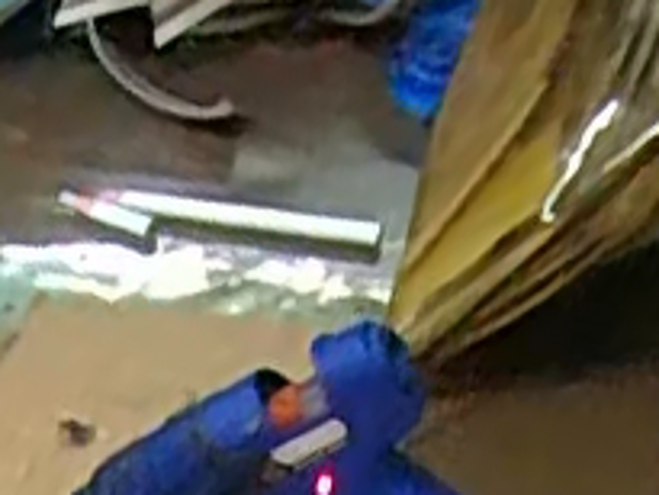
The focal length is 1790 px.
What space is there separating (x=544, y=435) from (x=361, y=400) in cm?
18.8

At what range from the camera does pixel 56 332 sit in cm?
59.2

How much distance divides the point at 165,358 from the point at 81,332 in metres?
0.030

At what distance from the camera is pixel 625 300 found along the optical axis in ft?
1.931

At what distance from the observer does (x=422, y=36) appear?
838mm

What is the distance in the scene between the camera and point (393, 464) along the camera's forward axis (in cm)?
44.8

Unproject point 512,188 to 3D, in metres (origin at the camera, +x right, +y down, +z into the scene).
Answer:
(0.061, -0.020, 0.597)

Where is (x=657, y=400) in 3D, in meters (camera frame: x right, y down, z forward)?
(0.113, 0.053, 0.618)

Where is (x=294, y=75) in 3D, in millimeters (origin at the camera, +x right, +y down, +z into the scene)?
(-16, -77, 806)

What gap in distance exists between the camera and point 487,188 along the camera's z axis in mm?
600

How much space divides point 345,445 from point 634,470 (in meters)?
0.214

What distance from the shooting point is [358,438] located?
0.444 m

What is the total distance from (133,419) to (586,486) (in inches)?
6.73

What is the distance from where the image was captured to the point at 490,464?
62.0cm

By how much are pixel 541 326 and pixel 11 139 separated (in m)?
0.324

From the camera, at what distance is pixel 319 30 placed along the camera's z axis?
0.835 metres

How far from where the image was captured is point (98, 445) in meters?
0.549
